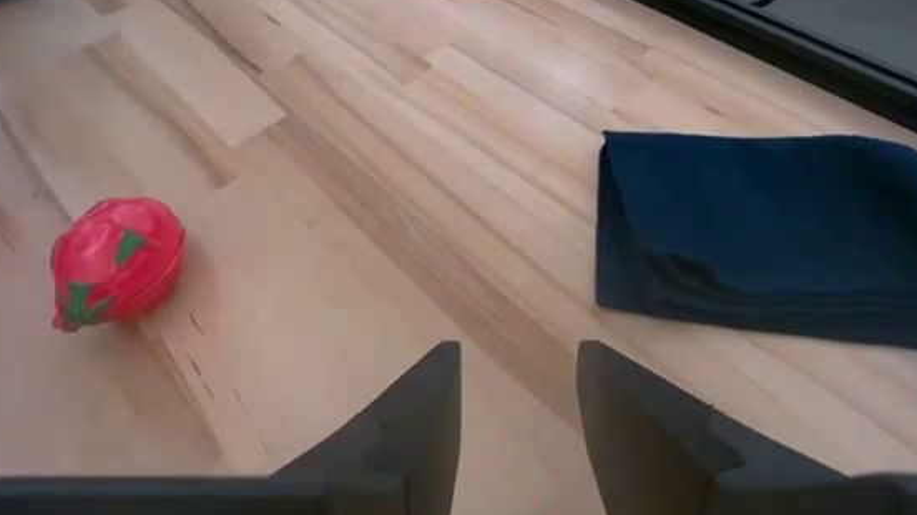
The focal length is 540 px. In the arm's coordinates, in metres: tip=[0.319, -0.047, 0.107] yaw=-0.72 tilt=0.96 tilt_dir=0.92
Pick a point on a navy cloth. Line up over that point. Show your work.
Navy cloth: pixel (833, 236)
Going straight down, the gripper lands at: (534, 490)
Gap right in the picture: about 0.151 m
Gap up in the picture: about 0.113 m
Picture right, in the arm's axes = (cos(yaw), sin(yaw)) = (cos(-0.72), sin(-0.72)) = (0.752, -0.659)
Picture up, in the arm's axes = (-sin(yaw), cos(yaw)) = (0.659, 0.752)
Move = gap right * picture right + gap up * picture up = 0.151 * (0.752, -0.659) + 0.113 * (0.659, 0.752) = (0.188, -0.015) m
Goal = tip + move = (0.319, -0.047) + (0.188, -0.015) = (0.507, -0.062) m
Length of the move = sqrt(0.188^2 + (-0.015)^2) = 0.189 m
Already lined up (within 0.02 m)? 0.189 >= 0.02, so no
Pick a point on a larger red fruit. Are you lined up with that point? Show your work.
Larger red fruit: pixel (117, 253)
Going straight down, the gripper lands at: (534, 490)
Gap right in the picture: about -0.175 m
Gap up in the picture: about 0.089 m
Picture right, in the arm's axes = (cos(yaw), sin(yaw)) = (cos(-0.72), sin(-0.72)) = (0.752, -0.659)
Picture up, in the arm's axes = (-sin(yaw), cos(yaw)) = (0.659, 0.752)
Move = gap right * picture right + gap up * picture up = -0.175 * (0.752, -0.659) + 0.089 * (0.659, 0.752) = (-0.073, 0.182) m
Goal = tip + move = (0.319, -0.047) + (-0.073, 0.182) = (0.246, 0.135) m
Length of the move = sqrt((-0.073)^2 + 0.182^2) = 0.196 m
Lined up (within 0.02 m)? 0.196 >= 0.02, so no
